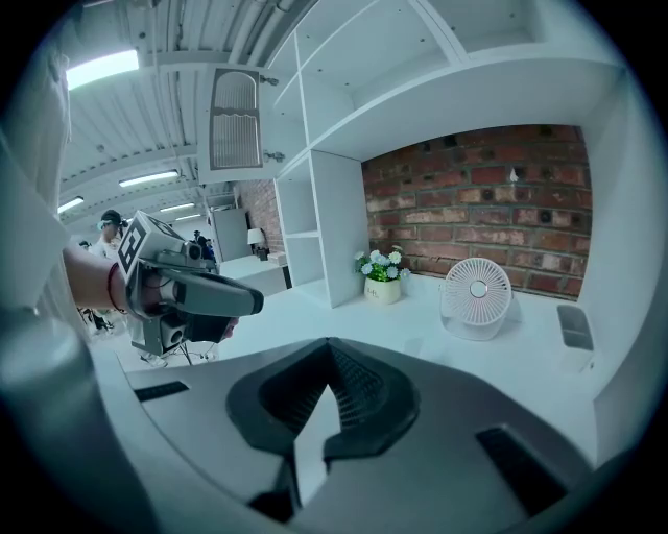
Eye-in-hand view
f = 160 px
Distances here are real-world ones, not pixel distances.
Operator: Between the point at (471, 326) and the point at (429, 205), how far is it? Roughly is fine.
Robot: Somewhere around 39 cm.
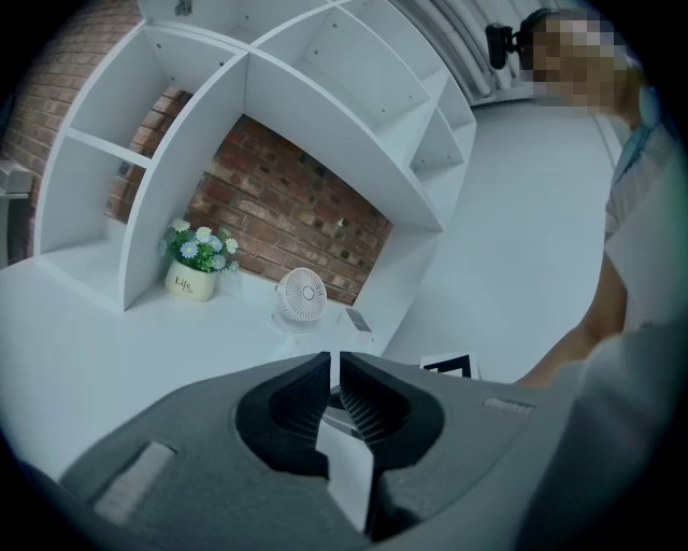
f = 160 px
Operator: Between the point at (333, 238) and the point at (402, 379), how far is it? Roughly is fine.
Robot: Somewhere around 63 cm.
